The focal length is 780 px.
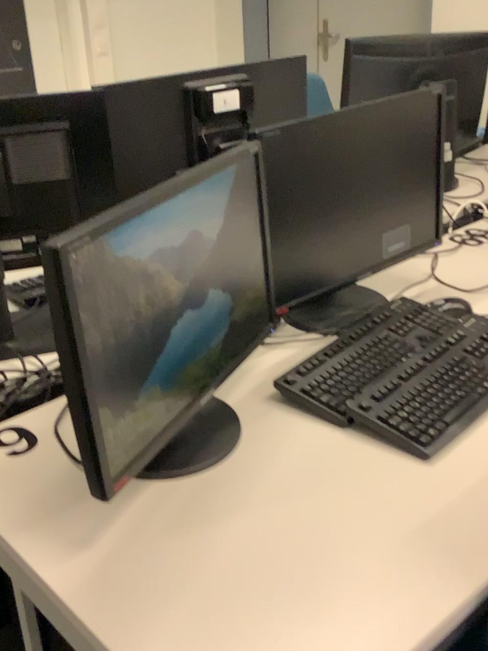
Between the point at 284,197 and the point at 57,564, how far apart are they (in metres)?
0.76

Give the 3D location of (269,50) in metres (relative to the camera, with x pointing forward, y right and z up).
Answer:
(4.75, 0.16, 1.70)

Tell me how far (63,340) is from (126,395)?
169mm

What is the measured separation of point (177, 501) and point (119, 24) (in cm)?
383

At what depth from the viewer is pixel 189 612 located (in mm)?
964

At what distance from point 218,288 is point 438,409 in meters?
0.42

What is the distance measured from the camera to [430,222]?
1.79 meters

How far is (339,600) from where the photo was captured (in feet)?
3.19

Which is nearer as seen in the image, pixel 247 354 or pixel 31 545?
pixel 31 545

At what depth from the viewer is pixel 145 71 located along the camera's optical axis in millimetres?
4655

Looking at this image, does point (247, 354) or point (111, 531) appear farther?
point (247, 354)

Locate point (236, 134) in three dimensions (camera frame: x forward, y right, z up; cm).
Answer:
(177, -2, 44)

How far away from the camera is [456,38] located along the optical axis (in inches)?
101

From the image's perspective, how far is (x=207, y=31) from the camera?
4888mm

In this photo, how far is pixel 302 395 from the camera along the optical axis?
1355 mm

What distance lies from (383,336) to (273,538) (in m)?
0.56

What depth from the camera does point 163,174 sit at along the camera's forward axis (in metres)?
1.74

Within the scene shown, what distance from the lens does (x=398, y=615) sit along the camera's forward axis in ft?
3.12

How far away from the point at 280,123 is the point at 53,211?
0.50 m

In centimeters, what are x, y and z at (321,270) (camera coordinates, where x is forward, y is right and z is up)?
(156, 16, 11)
